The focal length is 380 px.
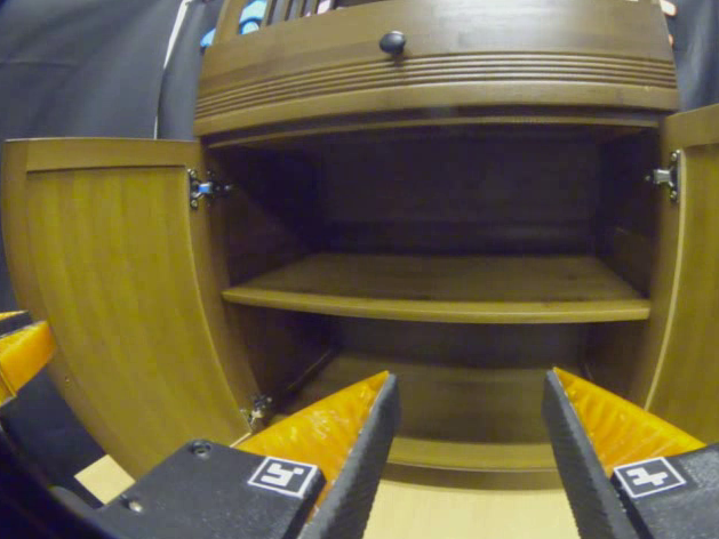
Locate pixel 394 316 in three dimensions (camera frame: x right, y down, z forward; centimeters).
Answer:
(3.4, 5.3, 36.2)

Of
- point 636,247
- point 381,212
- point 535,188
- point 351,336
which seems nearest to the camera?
point 636,247

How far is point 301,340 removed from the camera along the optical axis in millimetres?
677

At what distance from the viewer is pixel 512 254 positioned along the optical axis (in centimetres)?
54.6

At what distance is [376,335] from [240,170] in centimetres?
45.6

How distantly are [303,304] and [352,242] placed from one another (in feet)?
0.976

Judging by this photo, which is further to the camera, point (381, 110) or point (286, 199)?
point (286, 199)

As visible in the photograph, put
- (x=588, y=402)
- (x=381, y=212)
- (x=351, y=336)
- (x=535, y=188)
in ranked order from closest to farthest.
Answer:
(x=588, y=402) → (x=535, y=188) → (x=381, y=212) → (x=351, y=336)

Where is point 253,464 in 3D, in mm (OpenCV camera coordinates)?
(-32, 57, 82)

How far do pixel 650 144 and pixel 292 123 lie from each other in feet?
1.183

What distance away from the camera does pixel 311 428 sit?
111 millimetres

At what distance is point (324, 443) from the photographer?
10.2 centimetres

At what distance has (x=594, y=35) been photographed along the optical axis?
20.7cm

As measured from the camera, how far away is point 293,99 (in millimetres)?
326

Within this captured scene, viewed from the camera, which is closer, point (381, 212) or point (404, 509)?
point (404, 509)

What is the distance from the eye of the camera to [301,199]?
63.3 cm

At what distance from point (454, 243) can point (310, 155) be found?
0.317 m

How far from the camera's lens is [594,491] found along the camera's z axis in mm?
59

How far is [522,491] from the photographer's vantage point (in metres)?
0.415

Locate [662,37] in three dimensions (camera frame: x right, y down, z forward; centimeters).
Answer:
(25.3, -24.0, 17.8)

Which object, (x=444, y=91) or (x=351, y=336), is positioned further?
(x=351, y=336)

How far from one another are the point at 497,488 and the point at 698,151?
555 mm

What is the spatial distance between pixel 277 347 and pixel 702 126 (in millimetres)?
642
